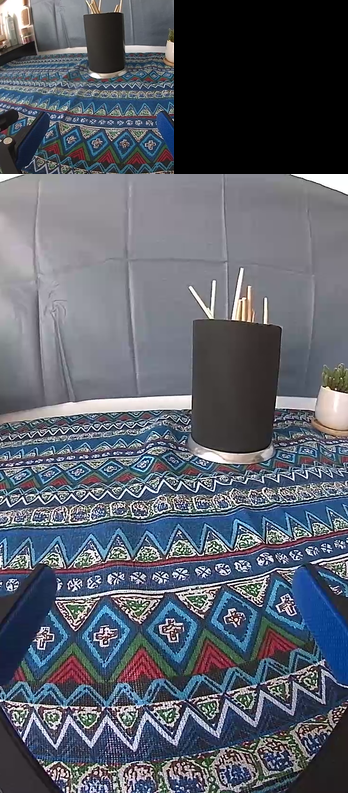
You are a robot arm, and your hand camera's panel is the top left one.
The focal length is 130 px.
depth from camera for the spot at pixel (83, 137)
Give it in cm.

18.5 centimetres

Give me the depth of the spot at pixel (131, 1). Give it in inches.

19.0 inches

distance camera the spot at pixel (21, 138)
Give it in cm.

7.3 centimetres

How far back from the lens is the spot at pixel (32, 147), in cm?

8.0 centimetres

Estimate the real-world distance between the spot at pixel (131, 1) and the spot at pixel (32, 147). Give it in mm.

628 millimetres

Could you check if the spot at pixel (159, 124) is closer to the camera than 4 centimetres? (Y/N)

N

